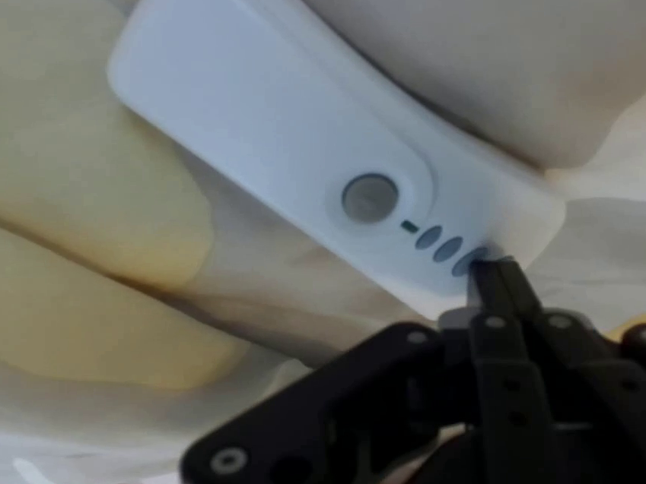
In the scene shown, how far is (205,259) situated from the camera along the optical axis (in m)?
0.177

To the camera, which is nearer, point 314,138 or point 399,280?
point 314,138

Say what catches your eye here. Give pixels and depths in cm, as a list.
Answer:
- round grey button [369, 198]: 14.7 cm
- white remote [264, 107]: 13.5 cm

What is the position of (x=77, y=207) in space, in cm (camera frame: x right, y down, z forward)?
(-6.5, -0.9, 16.0)

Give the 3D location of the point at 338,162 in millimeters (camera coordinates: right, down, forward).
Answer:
(4, -20, 141)

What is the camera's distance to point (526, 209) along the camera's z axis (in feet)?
0.515

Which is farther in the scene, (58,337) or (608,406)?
(58,337)

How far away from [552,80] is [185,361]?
135 millimetres

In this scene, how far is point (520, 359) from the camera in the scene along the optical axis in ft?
0.336

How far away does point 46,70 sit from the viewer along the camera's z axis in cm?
13.9

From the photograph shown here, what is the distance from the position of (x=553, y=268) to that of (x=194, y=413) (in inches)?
4.97

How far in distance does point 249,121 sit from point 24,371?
0.277 ft

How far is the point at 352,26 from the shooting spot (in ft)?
0.449

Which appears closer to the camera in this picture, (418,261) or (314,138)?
(314,138)

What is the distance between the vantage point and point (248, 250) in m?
0.177

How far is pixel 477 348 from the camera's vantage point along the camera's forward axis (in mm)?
113

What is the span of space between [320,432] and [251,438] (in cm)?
1.1

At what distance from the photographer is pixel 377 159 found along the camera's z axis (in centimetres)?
14.0
